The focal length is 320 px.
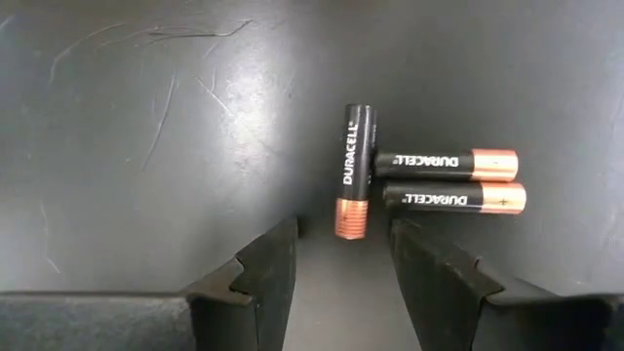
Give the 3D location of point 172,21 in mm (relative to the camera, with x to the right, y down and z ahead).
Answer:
(-56, -62, 123)

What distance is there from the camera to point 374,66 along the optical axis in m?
0.124

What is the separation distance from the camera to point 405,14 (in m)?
0.122

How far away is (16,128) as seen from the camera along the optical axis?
12.5 cm

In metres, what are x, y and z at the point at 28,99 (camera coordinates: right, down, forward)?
(-0.114, -0.032, 0.124)

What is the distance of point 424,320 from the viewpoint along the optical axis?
3.12 inches

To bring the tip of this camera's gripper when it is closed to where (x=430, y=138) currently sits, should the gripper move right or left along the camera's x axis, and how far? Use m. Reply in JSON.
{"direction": "right", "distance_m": 0.035}

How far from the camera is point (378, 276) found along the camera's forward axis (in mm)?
127

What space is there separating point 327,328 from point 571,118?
128 mm

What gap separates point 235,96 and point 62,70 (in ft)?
0.227

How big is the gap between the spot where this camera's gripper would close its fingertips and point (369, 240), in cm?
2.1

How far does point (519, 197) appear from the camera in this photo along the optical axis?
109mm

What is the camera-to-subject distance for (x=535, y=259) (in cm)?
12.6

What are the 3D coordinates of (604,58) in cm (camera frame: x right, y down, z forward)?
(11.1, -4.6, 12.0)

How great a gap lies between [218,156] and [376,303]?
0.088 m

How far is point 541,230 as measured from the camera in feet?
0.410

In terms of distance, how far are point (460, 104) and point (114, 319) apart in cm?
12.6

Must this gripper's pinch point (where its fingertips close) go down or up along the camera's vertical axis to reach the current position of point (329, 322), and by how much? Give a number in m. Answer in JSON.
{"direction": "down", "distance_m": 0.040}

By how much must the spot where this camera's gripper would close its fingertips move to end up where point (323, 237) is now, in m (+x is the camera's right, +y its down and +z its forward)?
(-0.007, 0.004, 0.018)

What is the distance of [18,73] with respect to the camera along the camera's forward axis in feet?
0.405

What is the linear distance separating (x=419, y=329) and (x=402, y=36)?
10.3 cm

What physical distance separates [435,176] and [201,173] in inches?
3.57
